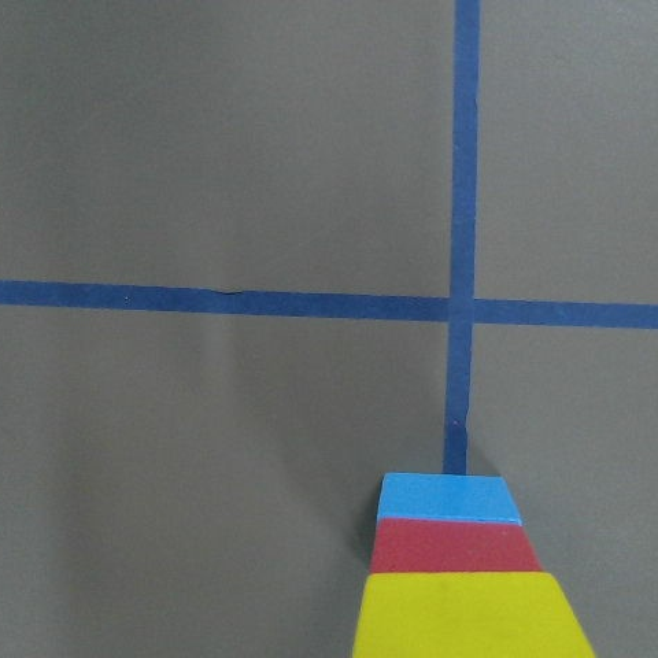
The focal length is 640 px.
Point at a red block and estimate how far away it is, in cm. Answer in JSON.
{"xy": [409, 544], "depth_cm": 19.3}
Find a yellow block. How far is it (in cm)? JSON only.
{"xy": [417, 616], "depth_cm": 14.9}
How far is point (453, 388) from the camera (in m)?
0.264
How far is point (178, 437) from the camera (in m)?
0.265
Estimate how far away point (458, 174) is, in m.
0.257
